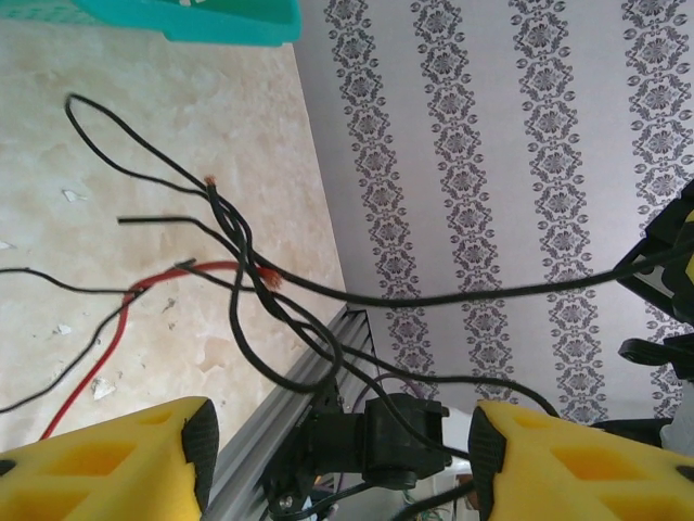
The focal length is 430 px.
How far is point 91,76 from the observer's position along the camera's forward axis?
27.5 centimetres

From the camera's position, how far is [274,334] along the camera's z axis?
45.5cm

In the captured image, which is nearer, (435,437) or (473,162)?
(435,437)

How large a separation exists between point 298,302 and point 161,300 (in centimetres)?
22.9

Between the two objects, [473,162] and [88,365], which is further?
[473,162]

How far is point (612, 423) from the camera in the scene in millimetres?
575

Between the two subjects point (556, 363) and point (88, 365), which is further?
point (556, 363)

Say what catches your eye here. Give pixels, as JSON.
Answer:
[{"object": "red cable", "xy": [116, 340]}]

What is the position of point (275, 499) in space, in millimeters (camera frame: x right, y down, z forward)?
(-60, 220, 397)

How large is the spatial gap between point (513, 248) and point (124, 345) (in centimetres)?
58.3

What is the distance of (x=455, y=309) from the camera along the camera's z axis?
72.7 centimetres

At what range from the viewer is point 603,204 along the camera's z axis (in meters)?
0.62

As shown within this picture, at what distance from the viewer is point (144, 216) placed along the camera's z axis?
0.30m

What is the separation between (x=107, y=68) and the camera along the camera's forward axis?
0.29m

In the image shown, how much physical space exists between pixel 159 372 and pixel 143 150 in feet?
0.53

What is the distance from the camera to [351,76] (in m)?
0.68

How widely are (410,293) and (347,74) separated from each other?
377 mm

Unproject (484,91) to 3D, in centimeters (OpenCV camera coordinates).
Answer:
(21.5, -25.7, 63.3)
